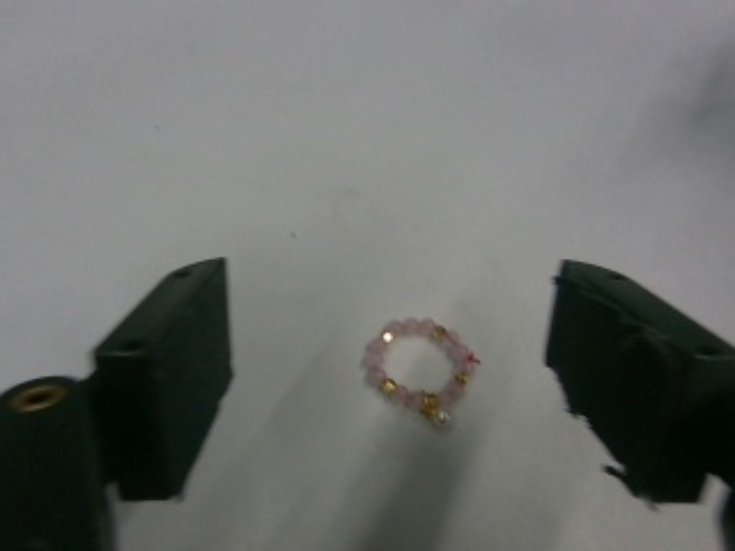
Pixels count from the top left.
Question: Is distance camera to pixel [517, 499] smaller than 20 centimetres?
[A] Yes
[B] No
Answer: [A]

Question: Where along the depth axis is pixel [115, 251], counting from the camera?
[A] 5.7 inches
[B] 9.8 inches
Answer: [A]

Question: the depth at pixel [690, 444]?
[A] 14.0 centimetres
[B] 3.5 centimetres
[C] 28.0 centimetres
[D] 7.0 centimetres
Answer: [D]

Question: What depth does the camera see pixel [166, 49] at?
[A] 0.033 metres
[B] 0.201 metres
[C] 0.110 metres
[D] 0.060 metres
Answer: [B]

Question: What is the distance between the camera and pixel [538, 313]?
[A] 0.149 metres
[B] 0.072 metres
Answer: [A]

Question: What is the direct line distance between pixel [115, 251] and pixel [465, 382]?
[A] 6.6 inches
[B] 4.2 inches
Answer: [B]

